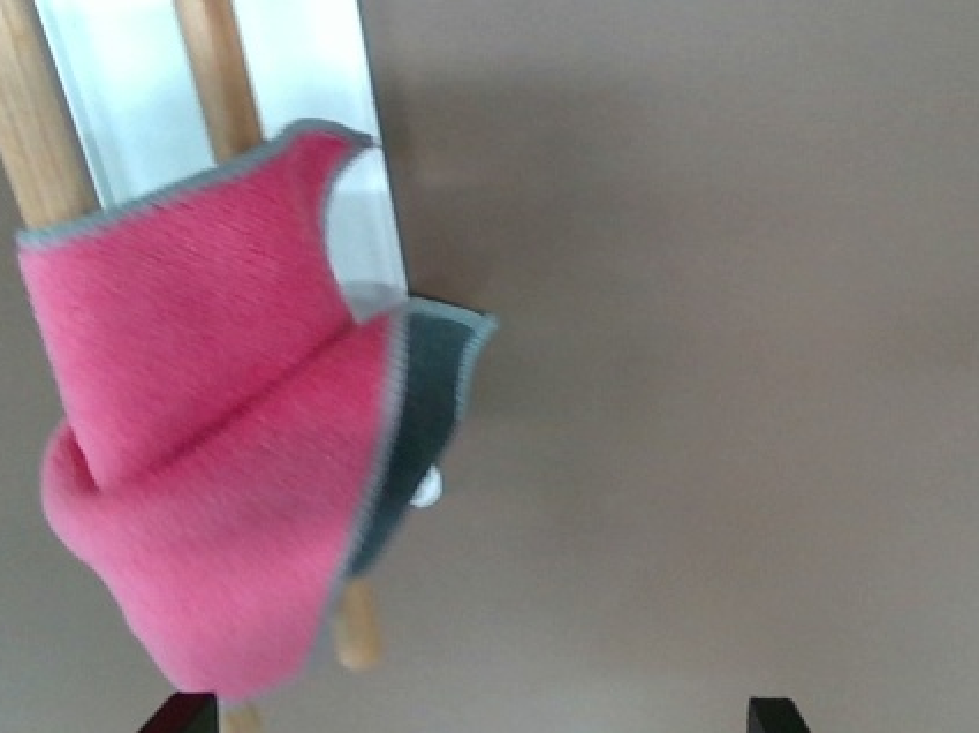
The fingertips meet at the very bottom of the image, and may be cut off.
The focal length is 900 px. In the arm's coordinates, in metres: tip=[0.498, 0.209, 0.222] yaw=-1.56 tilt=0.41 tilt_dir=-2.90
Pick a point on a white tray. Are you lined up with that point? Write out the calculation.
White tray: pixel (104, 3)
Where the gripper would land: (459, 263)
Gap right in the picture: about -0.117 m
Gap up in the picture: about 0.104 m
Picture right, in the arm's axes = (cos(yaw), sin(yaw)) = (cos(-1.56), sin(-1.56)) = (0.011, -1.000)
Picture up, in the arm's axes = (-sin(yaw), cos(yaw)) = (1.000, 0.011)
Move = gap right * picture right + gap up * picture up = -0.117 * (0.011, -1.000) + 0.104 * (1.000, 0.011) = (0.103, 0.118) m
Target = tip + move = (0.498, 0.209) + (0.103, 0.118) = (0.601, 0.327) m
Distance to move = sqrt(0.103^2 + 0.118^2) = 0.157 m
Lined up (within 0.02 m)? 0.157 >= 0.02, so no
